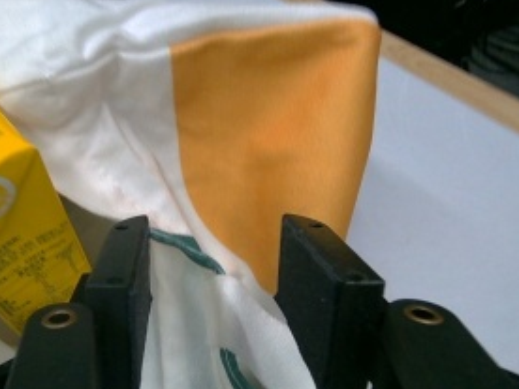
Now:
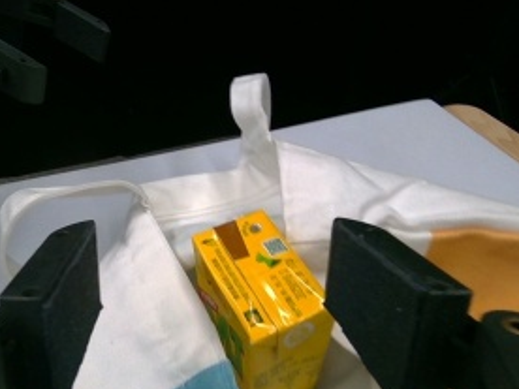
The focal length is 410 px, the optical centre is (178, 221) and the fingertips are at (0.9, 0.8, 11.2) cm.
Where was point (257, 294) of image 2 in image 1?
out of view
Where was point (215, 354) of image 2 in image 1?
out of view
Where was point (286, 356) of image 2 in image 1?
out of view
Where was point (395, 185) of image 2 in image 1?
[129, 5]
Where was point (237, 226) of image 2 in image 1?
out of view
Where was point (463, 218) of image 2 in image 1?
[200, 22]
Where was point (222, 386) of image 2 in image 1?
out of view
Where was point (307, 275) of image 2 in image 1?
out of view
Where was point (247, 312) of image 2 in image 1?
out of view
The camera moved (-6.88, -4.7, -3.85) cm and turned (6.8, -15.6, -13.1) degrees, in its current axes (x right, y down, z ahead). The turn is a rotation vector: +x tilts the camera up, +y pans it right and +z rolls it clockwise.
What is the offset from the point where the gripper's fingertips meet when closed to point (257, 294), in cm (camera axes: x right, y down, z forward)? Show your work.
Match in image 1: out of view, so can't triangulate
Depth ~ 17.2 cm
Right of the camera = (x - centre x) * depth / focal length = (257 - 178) * 17.2 / 410 = 3.3 cm
Down from the camera = (y - centre y) * depth / focal length = (294 - 221) * 17.2 / 410 = 3.1 cm
Offset = (right, down, depth) - fingertips = (3.3, 3.1, 17.2) - (0.9, 0.8, 11.2) = (2.4, 2.3, 6.0) cm
Would closing now pinch that exact spot? no
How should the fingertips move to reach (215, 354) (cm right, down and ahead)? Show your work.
Match in image 1: out of view, so can't triangulate
Depth ~ 17.8 cm
Right of the camera = (x - centre x) * depth / focal length = (215 - 178) * 17.8 / 410 = 1.6 cm
Down from the camera = (y - centre y) * depth / focal length = (354 - 221) * 17.8 / 410 = 5.8 cm
Offset = (right, down, depth) - fingertips = (1.6, 5.8, 17.8) - (0.9, 0.8, 11.2) = (0.7, 5.0, 6.6) cm
Would closing now pinch that exact spot? no
